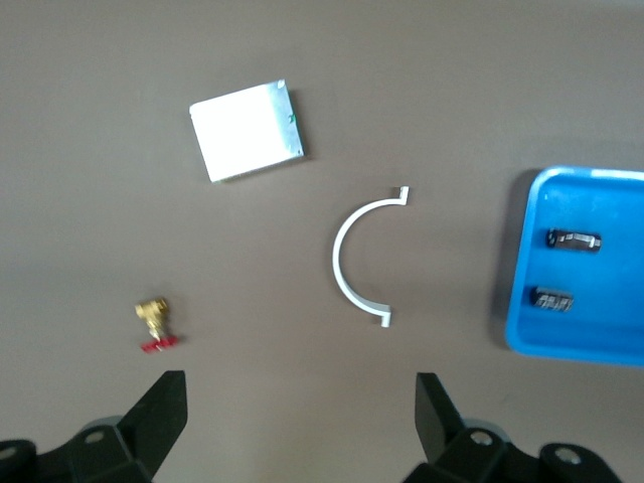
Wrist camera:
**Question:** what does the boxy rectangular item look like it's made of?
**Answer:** Shiny silver metal

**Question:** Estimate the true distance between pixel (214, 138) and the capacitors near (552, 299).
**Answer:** 0.51 metres.

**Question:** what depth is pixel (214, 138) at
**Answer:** 0.51 metres.

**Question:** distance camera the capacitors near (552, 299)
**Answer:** 0.53 metres.

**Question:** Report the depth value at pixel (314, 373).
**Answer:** 0.60 metres.

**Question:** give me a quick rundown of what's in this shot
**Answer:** A grey surface seen from above holds a silver metal box, a curved white handle-like piece, a brass valve with a red handle and a blue tray with two dark cylindrical parts, with black gripper fingers at the bottom edge.

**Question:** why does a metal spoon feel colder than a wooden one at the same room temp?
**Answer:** Metal conducts heat away from your hand faster than wood does.

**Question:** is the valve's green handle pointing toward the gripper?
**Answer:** The valve's handle is red, not green.

